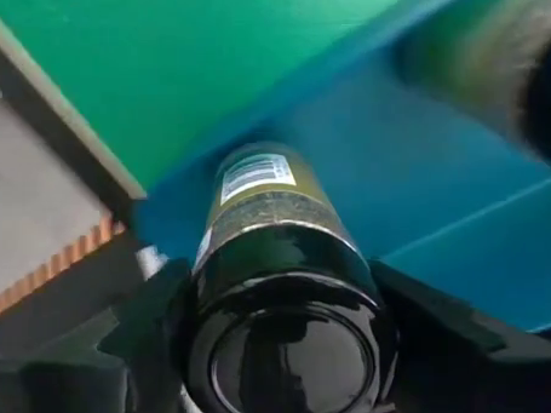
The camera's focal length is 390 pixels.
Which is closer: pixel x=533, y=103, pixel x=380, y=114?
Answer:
Pixel x=533, y=103, I think.
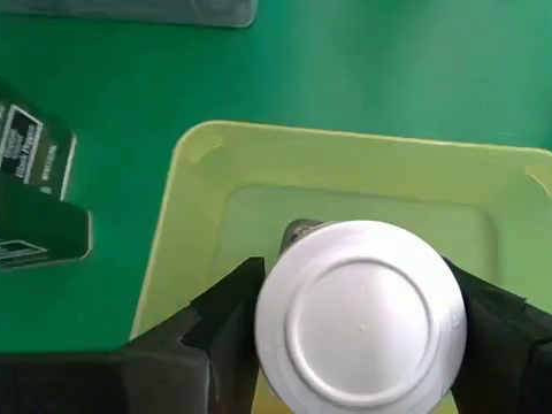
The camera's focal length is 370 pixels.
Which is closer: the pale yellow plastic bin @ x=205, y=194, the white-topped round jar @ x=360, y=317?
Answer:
The white-topped round jar, I think.
